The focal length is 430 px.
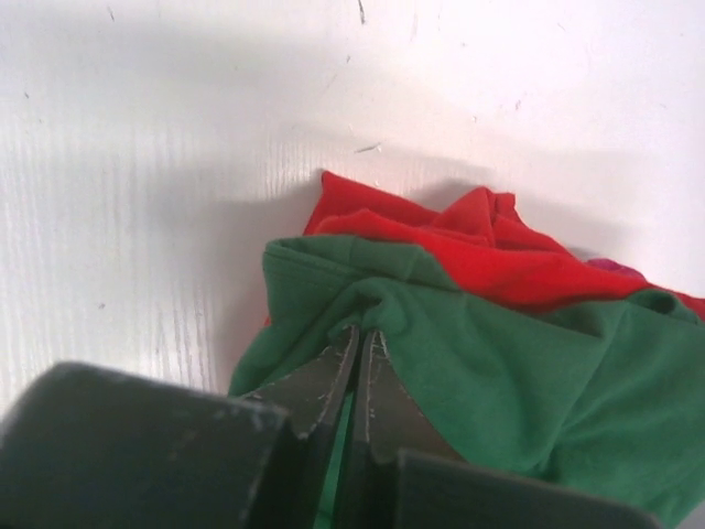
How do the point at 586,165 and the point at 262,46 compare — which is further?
the point at 586,165

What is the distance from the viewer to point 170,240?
209 mm

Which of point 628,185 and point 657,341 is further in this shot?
point 628,185

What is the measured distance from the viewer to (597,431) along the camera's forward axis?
0.227 meters

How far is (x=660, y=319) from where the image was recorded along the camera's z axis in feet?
0.730

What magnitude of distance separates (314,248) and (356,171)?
63 millimetres

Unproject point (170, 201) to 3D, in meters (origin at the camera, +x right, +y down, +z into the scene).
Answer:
(-0.088, -0.033, 0.206)

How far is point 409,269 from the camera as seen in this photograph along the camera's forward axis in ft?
0.640

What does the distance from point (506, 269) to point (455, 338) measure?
45mm

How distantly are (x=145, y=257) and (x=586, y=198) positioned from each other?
281mm

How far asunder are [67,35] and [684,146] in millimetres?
396

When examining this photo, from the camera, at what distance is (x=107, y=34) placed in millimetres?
185

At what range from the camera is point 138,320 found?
21.0 centimetres

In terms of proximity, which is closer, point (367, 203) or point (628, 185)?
point (367, 203)

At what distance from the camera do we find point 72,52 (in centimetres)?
18.2

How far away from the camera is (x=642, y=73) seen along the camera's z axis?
0.294 m

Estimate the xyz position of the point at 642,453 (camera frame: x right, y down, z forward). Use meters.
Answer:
(0.152, 0.096, 0.223)

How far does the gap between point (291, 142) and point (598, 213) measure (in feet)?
0.732

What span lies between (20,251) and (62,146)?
0.050 metres

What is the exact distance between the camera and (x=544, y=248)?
0.231 metres

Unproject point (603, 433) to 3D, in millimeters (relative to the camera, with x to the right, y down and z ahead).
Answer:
(134, 87, 228)
